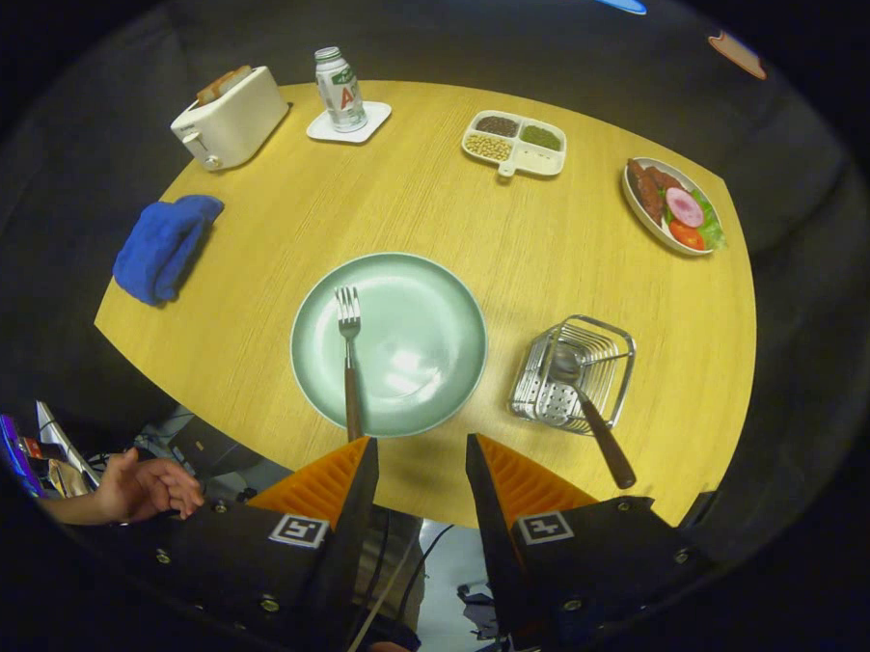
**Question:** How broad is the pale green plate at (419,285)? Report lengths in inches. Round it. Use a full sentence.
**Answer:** The real-world width of the pale green plate at (419,285) is close to 8 inches.

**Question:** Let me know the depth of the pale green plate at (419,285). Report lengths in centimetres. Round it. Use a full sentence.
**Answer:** Along the camera's viewing axis, the pale green plate at (419,285) is 34 centimetres out.

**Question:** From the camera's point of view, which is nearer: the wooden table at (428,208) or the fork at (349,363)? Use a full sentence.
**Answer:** Of the fork at (349,363) and the wooden table at (428,208), the one nearer the lens is the fork.

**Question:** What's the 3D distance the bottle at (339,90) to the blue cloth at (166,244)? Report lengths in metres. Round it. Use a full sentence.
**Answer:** The segment joining the bottle at (339,90) and the blue cloth at (166,244) has a length of 0.36 metres.

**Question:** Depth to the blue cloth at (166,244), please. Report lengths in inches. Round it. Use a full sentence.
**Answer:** The blue cloth at (166,244) appears at a camera distance of 12 inches.

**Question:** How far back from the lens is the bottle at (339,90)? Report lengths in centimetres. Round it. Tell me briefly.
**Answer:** The bottle at (339,90) is at a depth of 34 centimetres.

